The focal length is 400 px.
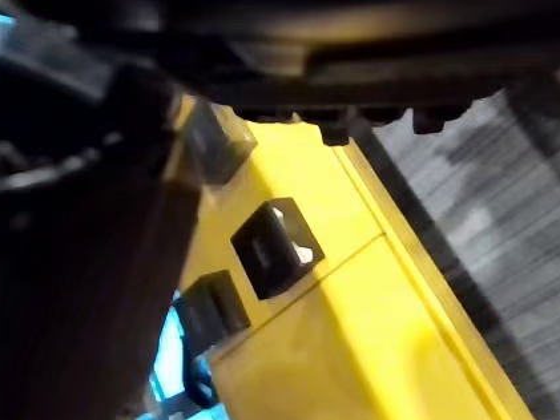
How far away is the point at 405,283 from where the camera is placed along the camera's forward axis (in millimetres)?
498

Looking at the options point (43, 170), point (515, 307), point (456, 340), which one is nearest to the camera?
point (43, 170)

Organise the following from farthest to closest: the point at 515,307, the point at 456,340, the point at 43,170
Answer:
the point at 515,307 > the point at 456,340 > the point at 43,170

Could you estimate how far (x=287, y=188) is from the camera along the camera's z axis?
2.020 ft

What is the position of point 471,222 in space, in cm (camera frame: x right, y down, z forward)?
(32.1, 2.3, 63.8)

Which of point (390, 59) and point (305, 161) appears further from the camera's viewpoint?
point (305, 161)

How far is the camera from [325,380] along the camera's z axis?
0.597 m

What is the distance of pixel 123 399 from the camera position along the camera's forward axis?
66 millimetres

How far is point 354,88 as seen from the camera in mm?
64

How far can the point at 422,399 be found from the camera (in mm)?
497

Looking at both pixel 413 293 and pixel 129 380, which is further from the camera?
pixel 413 293

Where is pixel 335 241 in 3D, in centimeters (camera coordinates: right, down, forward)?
(8.2, 4.6, 56.2)

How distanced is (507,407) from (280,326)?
0.334 meters

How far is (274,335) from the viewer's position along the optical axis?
0.660m

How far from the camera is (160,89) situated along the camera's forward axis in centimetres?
6.2

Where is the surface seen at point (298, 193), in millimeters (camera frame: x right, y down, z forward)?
(31, -24, 602)

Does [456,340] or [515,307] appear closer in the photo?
[456,340]

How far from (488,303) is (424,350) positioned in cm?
21.7

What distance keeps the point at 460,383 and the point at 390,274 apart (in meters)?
0.149

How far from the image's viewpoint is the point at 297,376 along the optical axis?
63.4cm

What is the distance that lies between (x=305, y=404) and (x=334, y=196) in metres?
0.331

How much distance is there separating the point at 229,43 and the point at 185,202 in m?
0.027

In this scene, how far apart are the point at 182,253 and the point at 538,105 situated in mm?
652
